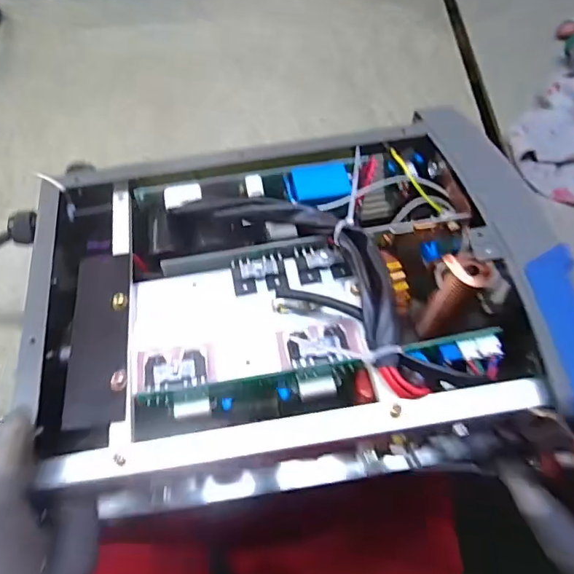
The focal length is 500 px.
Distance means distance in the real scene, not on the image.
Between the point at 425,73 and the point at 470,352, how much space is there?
45.2cm

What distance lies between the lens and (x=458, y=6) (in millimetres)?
705

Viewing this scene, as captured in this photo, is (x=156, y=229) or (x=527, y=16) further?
(x=527, y=16)

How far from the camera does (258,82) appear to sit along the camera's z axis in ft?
2.03

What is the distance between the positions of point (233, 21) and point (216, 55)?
0.07 meters

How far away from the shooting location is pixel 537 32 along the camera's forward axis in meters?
0.67

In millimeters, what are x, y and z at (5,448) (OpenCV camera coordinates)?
(-144, 82, 255)

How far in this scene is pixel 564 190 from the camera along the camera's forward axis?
0.57m

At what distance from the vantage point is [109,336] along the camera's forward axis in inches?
12.68

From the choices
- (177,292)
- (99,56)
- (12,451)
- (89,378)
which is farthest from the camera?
(99,56)

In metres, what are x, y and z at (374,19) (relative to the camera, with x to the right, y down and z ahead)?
(0.121, -0.372, 0.668)

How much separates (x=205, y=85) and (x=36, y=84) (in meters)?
0.22

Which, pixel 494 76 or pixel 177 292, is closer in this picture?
pixel 177 292

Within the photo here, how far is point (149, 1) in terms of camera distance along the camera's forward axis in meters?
0.68

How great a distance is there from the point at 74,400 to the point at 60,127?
1.340ft

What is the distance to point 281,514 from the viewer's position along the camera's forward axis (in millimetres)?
561

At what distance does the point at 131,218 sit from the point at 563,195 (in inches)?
18.29

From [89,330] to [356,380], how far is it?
0.17 m

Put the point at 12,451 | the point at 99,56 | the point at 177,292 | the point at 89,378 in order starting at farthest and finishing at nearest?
1. the point at 99,56
2. the point at 177,292
3. the point at 89,378
4. the point at 12,451

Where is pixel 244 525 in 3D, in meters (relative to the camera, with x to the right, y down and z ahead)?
(-0.047, 0.250, 0.559)

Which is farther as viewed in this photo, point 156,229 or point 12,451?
point 156,229

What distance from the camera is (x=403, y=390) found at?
30.1cm

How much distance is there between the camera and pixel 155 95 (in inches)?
23.98
